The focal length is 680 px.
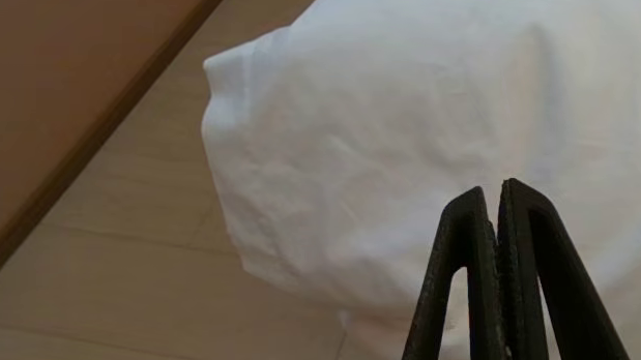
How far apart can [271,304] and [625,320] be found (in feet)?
2.279

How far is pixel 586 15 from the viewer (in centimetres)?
40.3

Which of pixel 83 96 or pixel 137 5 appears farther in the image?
pixel 137 5

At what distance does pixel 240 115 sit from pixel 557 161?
22.1 centimetres

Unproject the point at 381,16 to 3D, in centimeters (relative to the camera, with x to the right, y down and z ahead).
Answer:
(4.2, -10.5, 44.4)

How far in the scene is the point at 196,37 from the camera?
1.695 meters

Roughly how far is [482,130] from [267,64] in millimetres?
153

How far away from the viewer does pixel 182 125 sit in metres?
1.398

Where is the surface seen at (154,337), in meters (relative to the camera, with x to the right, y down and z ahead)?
(-0.235, 0.232, 1.018)

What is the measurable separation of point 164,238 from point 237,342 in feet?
0.849

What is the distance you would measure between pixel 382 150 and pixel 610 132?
0.146m

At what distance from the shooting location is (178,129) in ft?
4.566

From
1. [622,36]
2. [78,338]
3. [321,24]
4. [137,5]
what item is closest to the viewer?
[622,36]

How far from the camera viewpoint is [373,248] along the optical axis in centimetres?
45.7

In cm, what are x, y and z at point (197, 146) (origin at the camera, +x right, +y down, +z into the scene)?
(-22.4, -6.1, 134.5)

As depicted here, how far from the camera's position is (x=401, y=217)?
447mm

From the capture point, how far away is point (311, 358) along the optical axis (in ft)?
3.119

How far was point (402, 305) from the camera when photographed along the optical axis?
0.447 m

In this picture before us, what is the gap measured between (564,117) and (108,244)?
92.1cm

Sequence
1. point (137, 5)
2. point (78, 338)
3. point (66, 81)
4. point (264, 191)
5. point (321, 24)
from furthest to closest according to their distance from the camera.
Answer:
1. point (137, 5)
2. point (66, 81)
3. point (78, 338)
4. point (264, 191)
5. point (321, 24)

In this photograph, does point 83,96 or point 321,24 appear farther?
point 83,96

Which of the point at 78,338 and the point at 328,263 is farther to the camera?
the point at 78,338

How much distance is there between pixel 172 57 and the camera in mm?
1614
